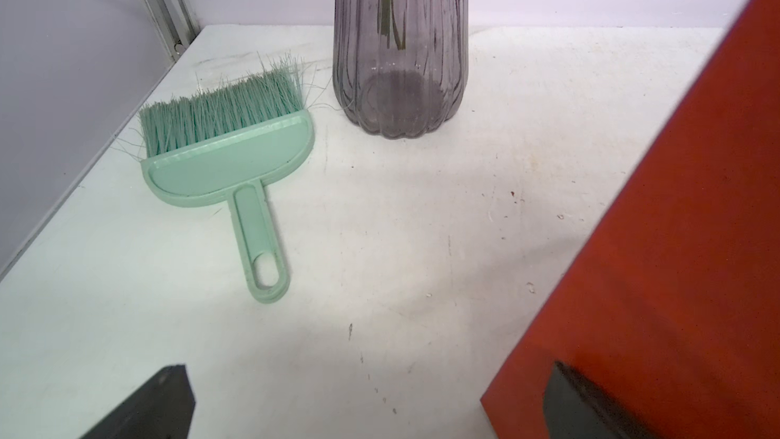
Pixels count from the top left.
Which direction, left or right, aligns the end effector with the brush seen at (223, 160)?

left

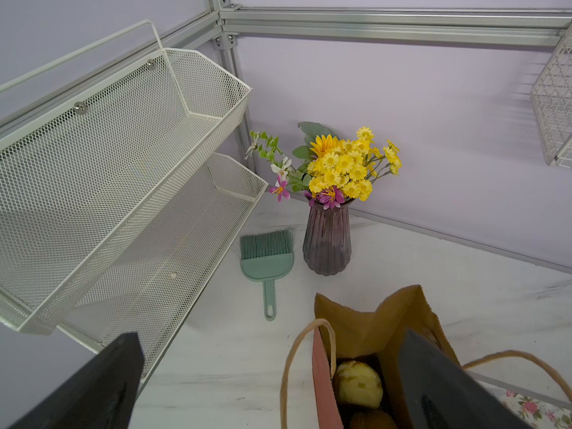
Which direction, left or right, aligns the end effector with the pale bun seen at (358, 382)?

right

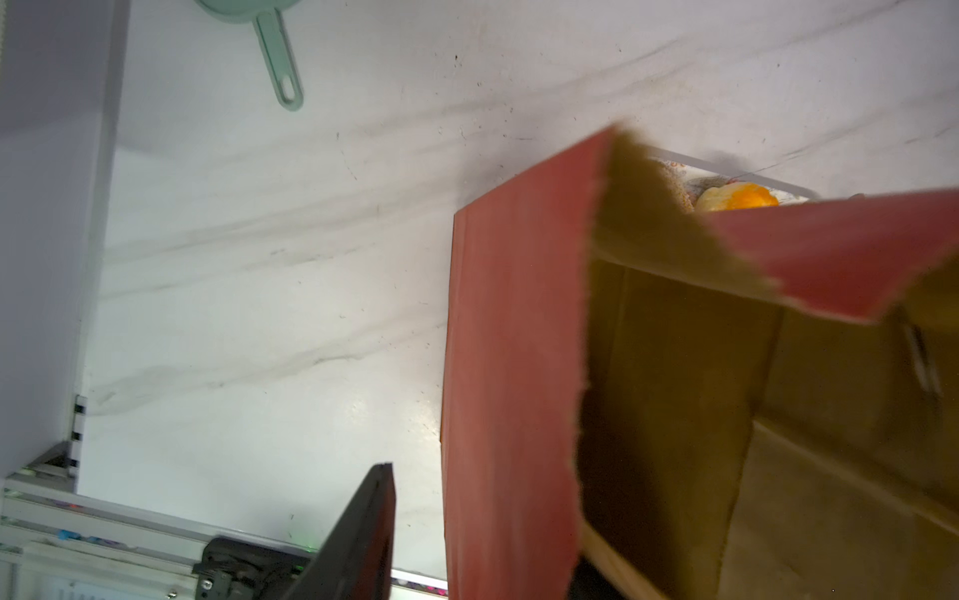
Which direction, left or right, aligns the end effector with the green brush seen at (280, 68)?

left

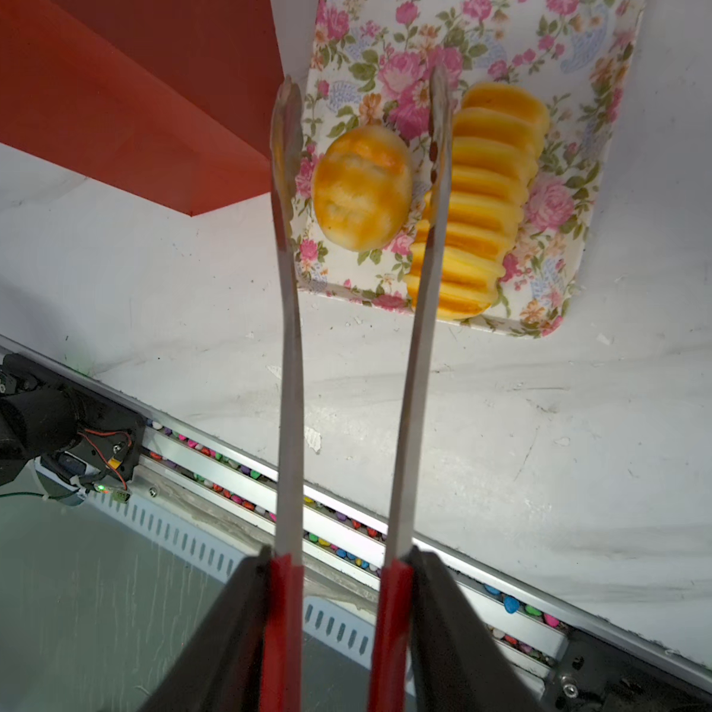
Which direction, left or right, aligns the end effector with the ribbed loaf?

right

